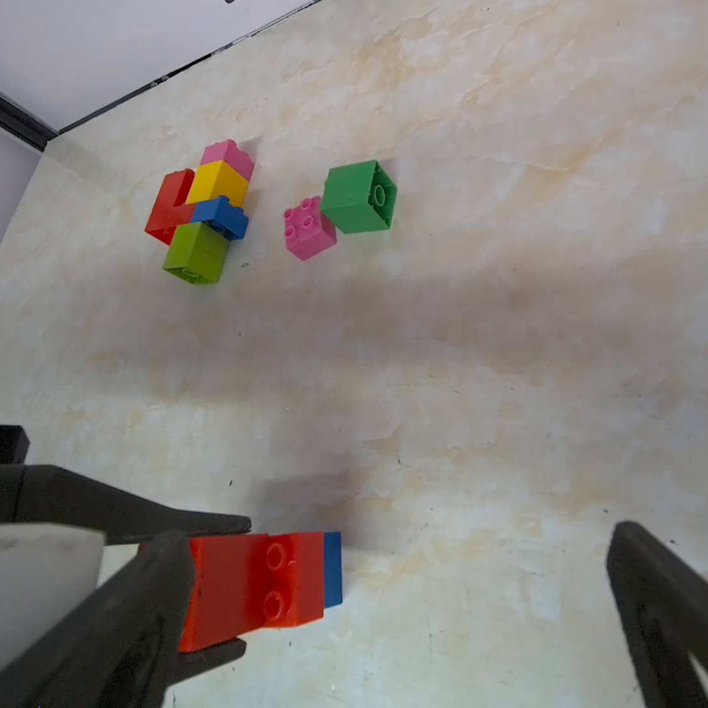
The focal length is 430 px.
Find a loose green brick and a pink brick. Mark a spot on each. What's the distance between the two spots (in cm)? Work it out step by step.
Loose green brick: pixel (359, 196), depth ≈ 28.2 cm
Pink brick: pixel (311, 232), depth ≈ 31.0 cm
Gap across the image ≈ 4.1 cm
Depth gap = 31.0 - 28.2 = 2.8 cm
Distance = sqrt(gap across the image^2 + depth gap^2) = sqrt(4.1^2 + 2.8^2) = 5.0 cm
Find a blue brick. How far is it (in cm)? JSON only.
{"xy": [330, 567], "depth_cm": 21.4}
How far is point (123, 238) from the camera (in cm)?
47.6
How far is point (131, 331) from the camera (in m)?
0.405
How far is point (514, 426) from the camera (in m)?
0.217
